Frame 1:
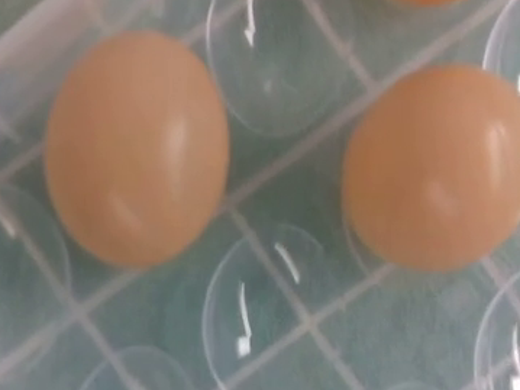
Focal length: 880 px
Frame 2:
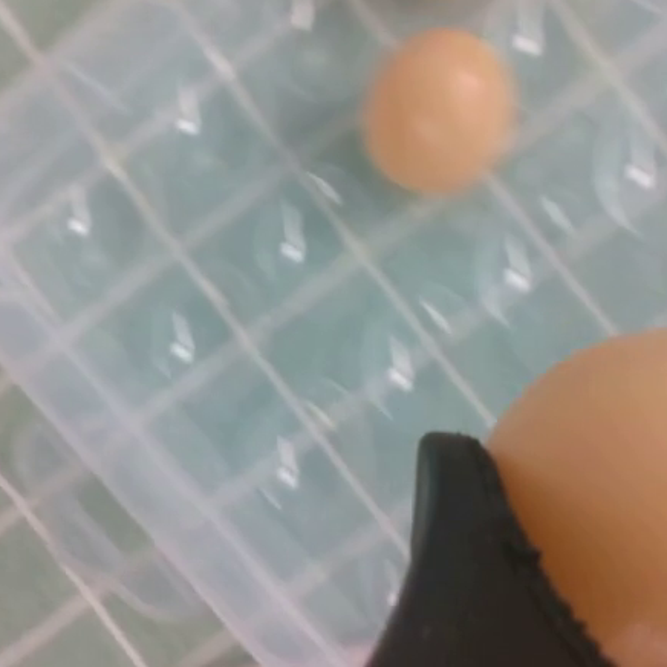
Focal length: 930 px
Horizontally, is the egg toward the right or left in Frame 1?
Left.
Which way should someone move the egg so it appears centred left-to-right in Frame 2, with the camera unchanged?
Left.
